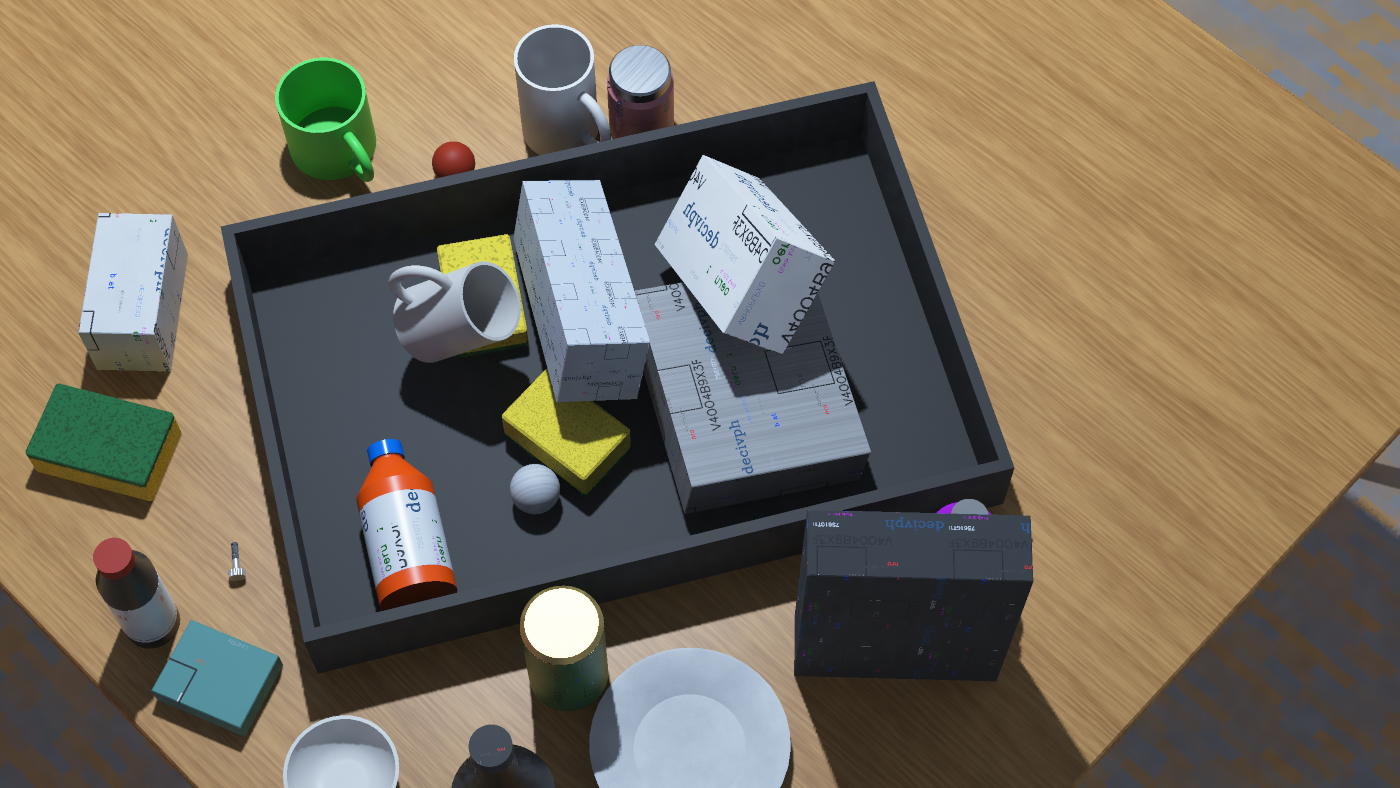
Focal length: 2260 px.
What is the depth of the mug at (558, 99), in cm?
204.3
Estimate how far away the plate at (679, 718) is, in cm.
185.0
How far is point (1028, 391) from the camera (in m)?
1.996
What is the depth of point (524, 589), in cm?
183.2
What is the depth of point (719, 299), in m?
1.891
